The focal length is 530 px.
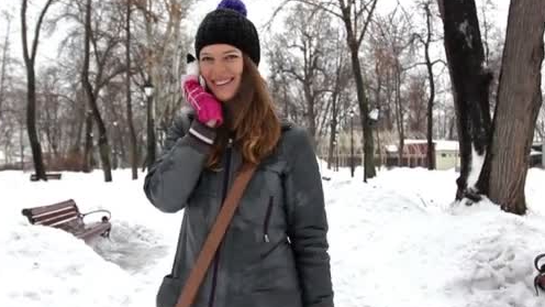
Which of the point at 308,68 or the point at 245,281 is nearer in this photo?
the point at 245,281

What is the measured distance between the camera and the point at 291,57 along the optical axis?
122ft

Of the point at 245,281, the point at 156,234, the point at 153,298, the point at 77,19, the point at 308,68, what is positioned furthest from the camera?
the point at 308,68

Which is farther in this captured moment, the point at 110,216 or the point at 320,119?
the point at 320,119

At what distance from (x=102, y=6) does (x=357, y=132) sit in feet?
138

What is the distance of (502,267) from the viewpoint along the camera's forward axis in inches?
228

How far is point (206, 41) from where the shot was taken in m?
1.85

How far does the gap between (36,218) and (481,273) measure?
5.80m

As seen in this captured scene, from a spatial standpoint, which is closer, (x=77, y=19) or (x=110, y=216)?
(x=110, y=216)

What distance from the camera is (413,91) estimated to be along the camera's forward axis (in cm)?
4404

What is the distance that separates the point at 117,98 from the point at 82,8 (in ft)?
66.0

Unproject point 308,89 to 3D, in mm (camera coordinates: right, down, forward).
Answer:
(2383, -4274, 35437)

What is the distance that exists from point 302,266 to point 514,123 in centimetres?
688

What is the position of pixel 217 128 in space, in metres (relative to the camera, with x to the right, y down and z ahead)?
(-0.19, -0.08, 1.76)

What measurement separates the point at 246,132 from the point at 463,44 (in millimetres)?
7782

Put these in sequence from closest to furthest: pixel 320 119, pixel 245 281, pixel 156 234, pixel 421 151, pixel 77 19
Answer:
pixel 245 281
pixel 156 234
pixel 77 19
pixel 320 119
pixel 421 151

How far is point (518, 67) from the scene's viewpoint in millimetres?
7759

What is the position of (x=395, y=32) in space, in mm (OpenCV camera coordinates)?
(3803, -3759, 16553)

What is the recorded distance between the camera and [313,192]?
1.79 meters

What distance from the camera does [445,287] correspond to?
5.86 metres

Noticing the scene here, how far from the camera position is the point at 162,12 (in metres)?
22.8

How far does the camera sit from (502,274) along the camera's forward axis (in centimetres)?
571

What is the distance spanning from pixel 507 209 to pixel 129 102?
1643 cm
